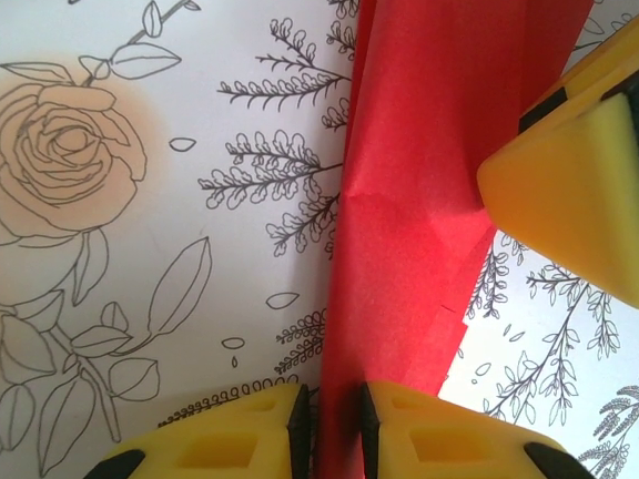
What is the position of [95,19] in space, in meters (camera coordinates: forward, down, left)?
(0.076, -0.039, 0.039)

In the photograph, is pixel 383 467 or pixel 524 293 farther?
pixel 524 293

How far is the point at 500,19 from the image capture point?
104 millimetres

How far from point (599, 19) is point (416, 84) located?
2.93 inches

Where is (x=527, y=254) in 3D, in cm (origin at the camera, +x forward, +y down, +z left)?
(11.9, 0.4, -5.8)

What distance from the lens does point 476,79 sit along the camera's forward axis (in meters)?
0.102

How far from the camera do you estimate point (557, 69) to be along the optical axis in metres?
0.116

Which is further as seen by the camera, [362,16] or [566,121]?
[362,16]

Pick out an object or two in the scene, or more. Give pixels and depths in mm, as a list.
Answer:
- red paper [434, 141]: 98 mm

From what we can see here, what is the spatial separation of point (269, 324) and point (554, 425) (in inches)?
3.78

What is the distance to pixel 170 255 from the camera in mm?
83

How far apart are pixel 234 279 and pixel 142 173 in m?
0.027

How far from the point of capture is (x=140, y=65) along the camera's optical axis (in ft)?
0.259

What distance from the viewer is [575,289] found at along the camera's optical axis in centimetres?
12.7

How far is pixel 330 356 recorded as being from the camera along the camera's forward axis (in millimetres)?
92

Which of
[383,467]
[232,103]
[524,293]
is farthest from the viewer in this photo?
[524,293]

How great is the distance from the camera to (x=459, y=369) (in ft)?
0.366
